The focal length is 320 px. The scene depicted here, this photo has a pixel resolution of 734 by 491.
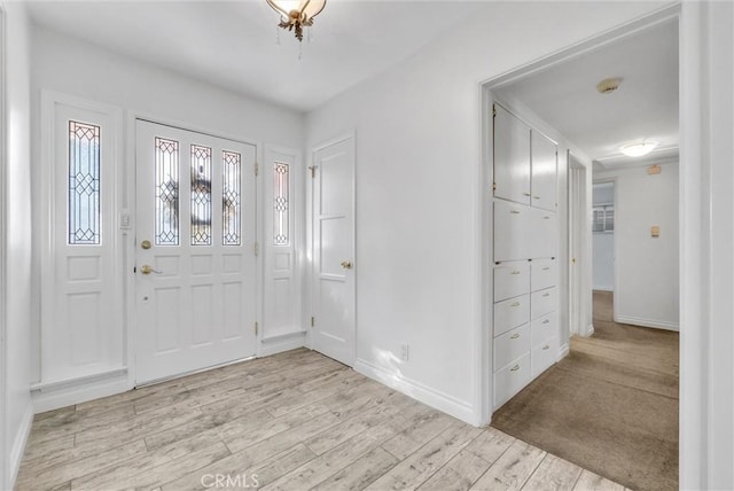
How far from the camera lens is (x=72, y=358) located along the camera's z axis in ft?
7.74

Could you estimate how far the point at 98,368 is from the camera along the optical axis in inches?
96.3

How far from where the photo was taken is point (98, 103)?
2453 millimetres

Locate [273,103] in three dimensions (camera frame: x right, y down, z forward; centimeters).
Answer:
(-99, -150, 340)

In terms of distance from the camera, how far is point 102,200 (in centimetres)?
248

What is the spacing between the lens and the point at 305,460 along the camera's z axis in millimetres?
1758

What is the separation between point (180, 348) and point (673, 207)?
636 centimetres

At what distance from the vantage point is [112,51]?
2.52m

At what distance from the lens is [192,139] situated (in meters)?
2.91

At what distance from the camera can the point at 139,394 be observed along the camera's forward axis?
2514 millimetres

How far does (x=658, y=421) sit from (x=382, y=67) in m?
3.31

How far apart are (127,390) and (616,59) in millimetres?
4292

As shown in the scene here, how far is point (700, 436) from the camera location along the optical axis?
1.13 metres

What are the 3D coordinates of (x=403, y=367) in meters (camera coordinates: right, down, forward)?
(0.29, 0.98, 2.57)

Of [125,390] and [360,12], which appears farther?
[125,390]

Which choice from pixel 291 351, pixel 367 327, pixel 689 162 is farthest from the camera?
pixel 291 351

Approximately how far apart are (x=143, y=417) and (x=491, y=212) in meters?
2.73

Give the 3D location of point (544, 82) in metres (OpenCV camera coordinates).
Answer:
(1.29, -1.19, 2.35)

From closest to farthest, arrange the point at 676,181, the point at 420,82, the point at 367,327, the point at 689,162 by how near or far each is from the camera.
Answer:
the point at 689,162
the point at 420,82
the point at 367,327
the point at 676,181

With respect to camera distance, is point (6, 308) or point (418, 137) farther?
point (418, 137)

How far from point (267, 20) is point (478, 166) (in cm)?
172

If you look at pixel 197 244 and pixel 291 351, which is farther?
pixel 291 351

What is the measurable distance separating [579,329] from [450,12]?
13.6ft
